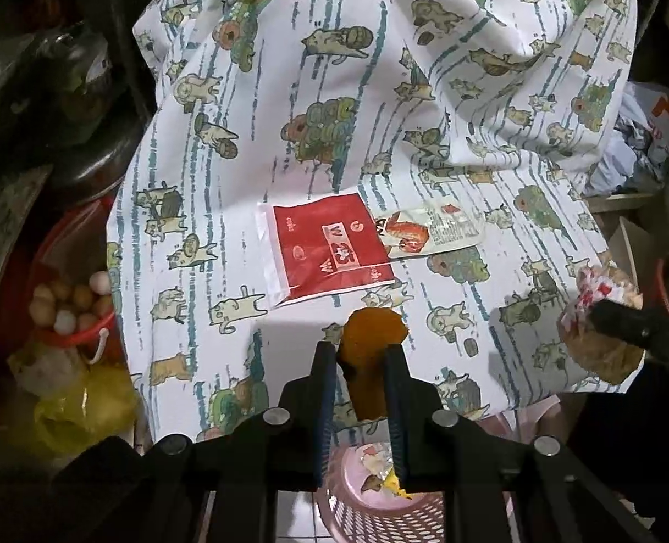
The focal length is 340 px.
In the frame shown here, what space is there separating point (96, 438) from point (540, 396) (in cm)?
53.3

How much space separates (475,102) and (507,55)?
0.10m

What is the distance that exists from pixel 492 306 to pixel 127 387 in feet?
1.75

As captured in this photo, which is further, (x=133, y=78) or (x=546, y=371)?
(x=133, y=78)

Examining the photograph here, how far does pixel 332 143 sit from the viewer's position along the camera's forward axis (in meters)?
0.29

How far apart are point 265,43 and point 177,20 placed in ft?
0.80

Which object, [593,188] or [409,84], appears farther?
[593,188]

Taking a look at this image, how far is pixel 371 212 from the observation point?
1.149 ft

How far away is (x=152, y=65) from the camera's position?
0.35m

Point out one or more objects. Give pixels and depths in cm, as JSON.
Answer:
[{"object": "pink perforated basket", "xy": [384, 531], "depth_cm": 37.5}, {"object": "red packet", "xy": [333, 246], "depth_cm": 31.4}, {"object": "cat-print cloth", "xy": [358, 92], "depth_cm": 25.6}, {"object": "yellow bag", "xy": [82, 405], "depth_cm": 32.5}, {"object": "orange peel", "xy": [370, 355], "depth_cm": 12.2}, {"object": "white sachet", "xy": [434, 229], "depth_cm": 33.1}]

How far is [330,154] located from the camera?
0.31 meters

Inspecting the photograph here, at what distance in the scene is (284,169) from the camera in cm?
30.8

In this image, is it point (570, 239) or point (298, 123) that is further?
point (570, 239)

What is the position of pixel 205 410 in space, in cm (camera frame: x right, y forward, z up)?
(-10.3, 23.7, -10.9)

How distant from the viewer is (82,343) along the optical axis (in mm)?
341

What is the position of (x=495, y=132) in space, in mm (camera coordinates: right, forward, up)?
(212, 385, 186)

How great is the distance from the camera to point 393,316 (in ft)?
0.43

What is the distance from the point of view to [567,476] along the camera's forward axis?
50 mm
